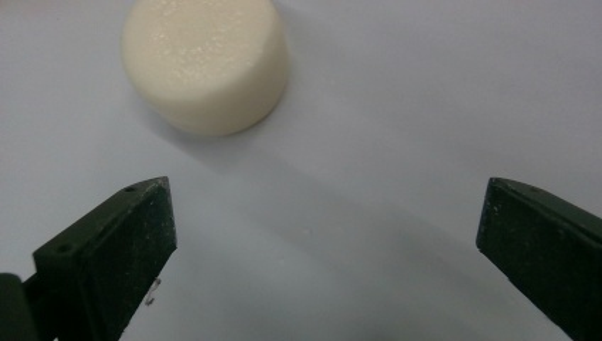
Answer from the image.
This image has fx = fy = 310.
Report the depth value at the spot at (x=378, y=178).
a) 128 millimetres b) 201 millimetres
a)
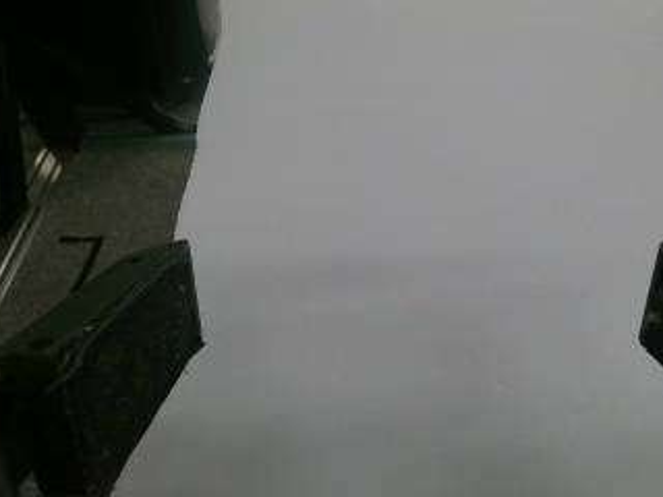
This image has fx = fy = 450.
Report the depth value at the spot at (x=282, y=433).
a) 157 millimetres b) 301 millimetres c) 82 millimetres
a)
